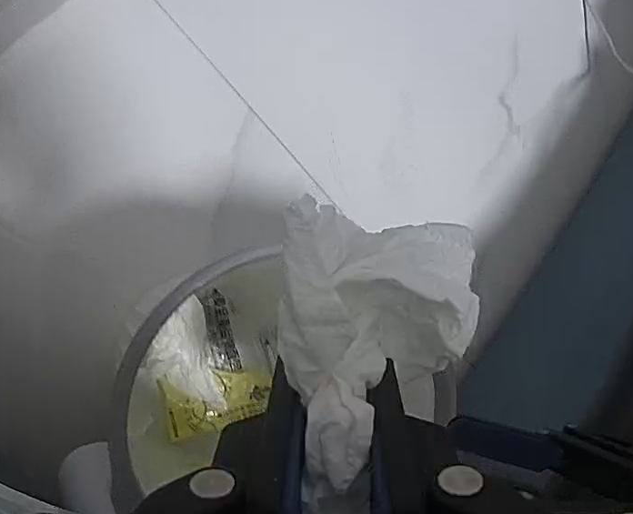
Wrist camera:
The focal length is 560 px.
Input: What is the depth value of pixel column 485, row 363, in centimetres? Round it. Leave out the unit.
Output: 57
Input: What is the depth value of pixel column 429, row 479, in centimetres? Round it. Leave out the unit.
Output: 7
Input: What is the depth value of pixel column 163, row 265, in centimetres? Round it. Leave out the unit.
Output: 48
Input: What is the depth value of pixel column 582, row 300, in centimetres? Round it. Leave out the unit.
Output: 51
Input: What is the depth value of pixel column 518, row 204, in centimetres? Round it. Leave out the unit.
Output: 64
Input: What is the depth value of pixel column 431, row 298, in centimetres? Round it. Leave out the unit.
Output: 11
